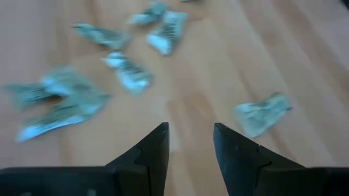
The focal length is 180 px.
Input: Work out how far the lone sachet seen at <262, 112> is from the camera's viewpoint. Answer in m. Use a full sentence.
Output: Judging by eye, the lone sachet seen at <262, 112> is 0.178 metres from the camera.
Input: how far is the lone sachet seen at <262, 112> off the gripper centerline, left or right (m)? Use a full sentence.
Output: The lateral shift required before the jaws line up with the lone sachet seen at <262, 112> is 0.077 metres to the right.
